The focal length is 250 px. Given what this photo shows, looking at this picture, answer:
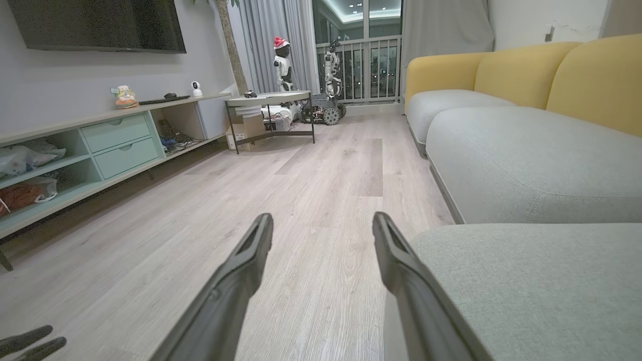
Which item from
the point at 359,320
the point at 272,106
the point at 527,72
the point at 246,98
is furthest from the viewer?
the point at 272,106

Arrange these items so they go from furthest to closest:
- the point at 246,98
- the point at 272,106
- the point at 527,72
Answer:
1. the point at 272,106
2. the point at 246,98
3. the point at 527,72

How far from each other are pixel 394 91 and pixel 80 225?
358.9 centimetres

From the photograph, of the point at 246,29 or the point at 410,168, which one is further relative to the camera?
the point at 246,29

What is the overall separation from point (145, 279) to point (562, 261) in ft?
3.632

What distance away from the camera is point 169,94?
200.8 centimetres

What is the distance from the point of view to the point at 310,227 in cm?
107.9

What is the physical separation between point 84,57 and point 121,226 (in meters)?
1.129

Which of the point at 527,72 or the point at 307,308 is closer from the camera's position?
the point at 307,308

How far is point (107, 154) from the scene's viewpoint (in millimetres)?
1366

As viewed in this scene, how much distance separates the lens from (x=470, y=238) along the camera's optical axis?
1.260 feet

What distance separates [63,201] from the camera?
117.9 centimetres

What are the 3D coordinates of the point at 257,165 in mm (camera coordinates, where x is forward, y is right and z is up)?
(1918, -487, 122)

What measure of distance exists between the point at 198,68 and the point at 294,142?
1.193 meters

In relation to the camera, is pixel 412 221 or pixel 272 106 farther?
pixel 272 106

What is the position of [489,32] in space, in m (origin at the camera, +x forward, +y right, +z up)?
(2.654, 1.806, 1.605)

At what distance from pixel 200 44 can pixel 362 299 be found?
9.138 ft

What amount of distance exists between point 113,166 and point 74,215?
1.275ft

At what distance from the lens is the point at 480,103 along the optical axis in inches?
59.85

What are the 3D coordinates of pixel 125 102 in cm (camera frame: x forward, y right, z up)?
(167.0, -131.8, 53.7)

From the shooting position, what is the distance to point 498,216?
61.1 cm

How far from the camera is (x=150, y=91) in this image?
1.962 meters

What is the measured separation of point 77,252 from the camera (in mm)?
1069
